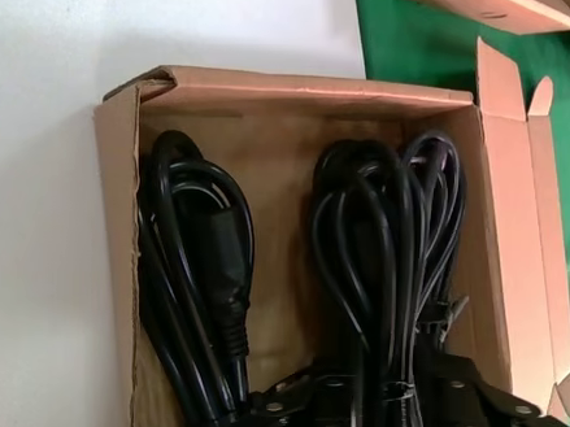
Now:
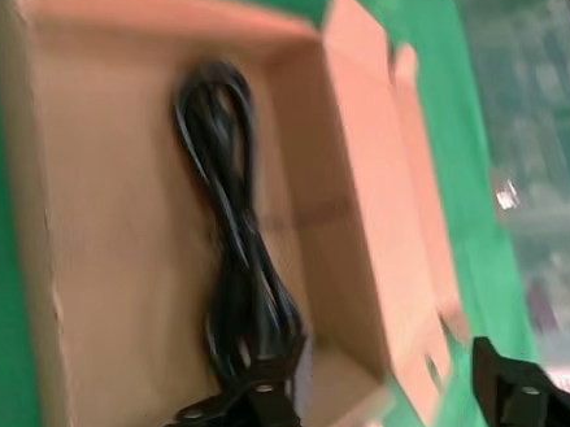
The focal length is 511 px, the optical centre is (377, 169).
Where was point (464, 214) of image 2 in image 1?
out of view
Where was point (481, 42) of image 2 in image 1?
out of view
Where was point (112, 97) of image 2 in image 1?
out of view
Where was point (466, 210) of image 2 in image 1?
out of view
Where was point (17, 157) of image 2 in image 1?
out of view
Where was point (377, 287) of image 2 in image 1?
out of view
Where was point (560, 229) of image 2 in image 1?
out of view
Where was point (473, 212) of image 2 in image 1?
out of view
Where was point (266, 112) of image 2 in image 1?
out of view
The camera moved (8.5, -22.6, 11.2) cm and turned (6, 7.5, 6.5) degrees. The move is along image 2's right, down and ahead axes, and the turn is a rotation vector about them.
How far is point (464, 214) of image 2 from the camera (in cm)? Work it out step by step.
In image 1: out of view, so can't triangulate
Depth by eye ≈ 56.8 cm
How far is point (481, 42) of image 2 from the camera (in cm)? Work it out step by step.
In image 1: out of view, so can't triangulate
Depth by eye ≈ 275.1 cm
